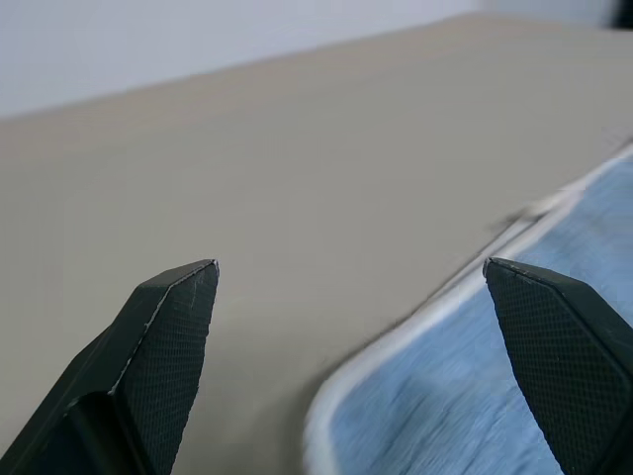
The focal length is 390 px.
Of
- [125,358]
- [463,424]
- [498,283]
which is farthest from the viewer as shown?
[463,424]

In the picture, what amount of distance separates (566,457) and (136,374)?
0.252ft

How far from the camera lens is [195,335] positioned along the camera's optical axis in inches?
3.43

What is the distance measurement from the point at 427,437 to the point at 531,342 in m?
0.068

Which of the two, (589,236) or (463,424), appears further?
(589,236)

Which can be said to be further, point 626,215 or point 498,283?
point 626,215

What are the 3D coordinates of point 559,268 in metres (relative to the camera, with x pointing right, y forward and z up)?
(0.121, 0.193, -0.015)

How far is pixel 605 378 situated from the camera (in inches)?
2.40

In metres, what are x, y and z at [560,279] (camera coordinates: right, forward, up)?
(0.050, 0.079, -0.008)

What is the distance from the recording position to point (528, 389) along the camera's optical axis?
0.272 feet

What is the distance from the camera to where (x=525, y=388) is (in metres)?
0.084

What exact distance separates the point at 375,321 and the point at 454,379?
0.148 feet

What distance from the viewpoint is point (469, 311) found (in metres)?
0.176

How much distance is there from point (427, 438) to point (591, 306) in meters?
0.085

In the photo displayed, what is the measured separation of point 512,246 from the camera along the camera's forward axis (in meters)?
0.213

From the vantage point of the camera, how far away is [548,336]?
0.076m

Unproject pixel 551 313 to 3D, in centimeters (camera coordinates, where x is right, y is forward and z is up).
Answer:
(4.6, 7.5, -1.4)

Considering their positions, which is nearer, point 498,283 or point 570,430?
point 570,430

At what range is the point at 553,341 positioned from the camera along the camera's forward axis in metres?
0.075

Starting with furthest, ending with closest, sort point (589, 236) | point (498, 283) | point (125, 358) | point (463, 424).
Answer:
point (589, 236), point (463, 424), point (498, 283), point (125, 358)

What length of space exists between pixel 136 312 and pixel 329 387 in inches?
4.04

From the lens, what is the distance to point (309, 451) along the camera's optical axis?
0.133 meters

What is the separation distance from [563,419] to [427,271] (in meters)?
0.136
